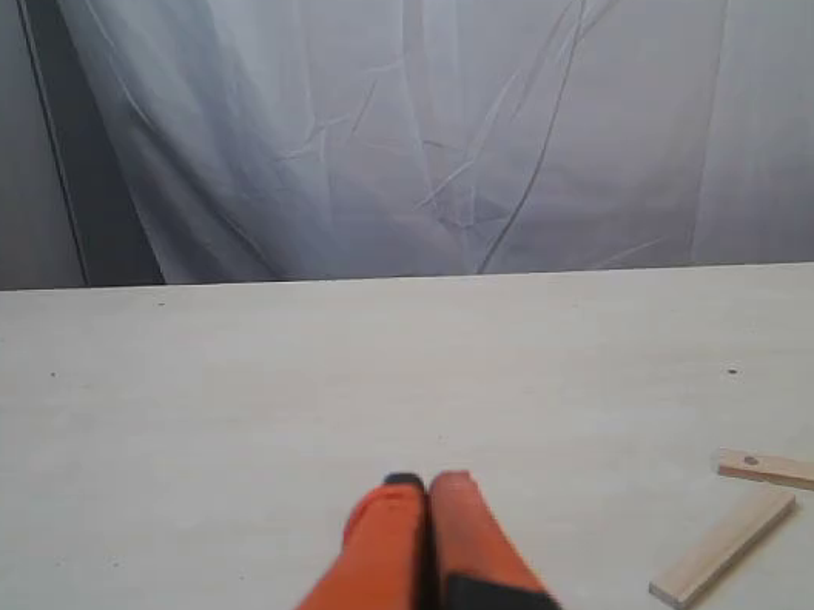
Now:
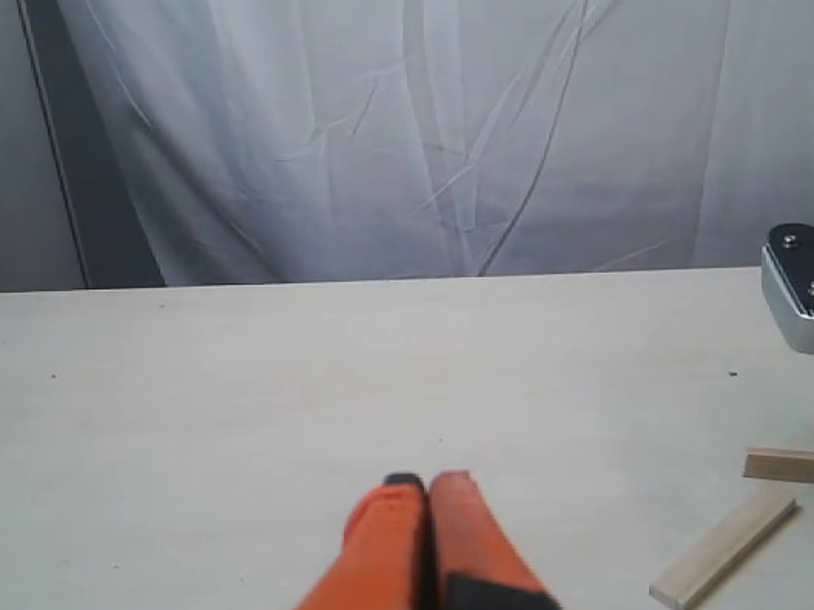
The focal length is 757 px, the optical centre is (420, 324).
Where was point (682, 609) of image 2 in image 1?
[681, 607]
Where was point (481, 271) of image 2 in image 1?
[480, 268]
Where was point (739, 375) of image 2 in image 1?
[738, 373]
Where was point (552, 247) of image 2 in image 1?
[551, 244]
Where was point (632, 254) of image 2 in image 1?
[631, 252]
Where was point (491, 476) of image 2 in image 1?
[490, 475]
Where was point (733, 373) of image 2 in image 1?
[732, 371]
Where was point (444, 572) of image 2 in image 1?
on the gripper
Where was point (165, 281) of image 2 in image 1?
[165, 279]
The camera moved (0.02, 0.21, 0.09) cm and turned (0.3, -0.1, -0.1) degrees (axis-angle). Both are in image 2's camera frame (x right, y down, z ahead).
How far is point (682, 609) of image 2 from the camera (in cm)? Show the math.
Match in image 1: (681, 607)
Lens distortion: small
With the camera's turn undone = (681, 607) rotated by (-0.3, 0.1, 0.1) degrees = (682, 612)
Parallax in y = 612 − 609 = 3 px, too small to triangulate
Estimated depth ≈ 35.2 cm
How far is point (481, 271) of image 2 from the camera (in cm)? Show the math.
Match in image 1: (480, 268)
Lens distortion: small
With the camera's turn undone = (480, 268) rotated by (-0.3, 0.1, 0.1) degrees = (481, 272)
Parallax in y = 272 − 271 = 1 px, too small to triangulate
Estimated depth ≈ 87.9 cm
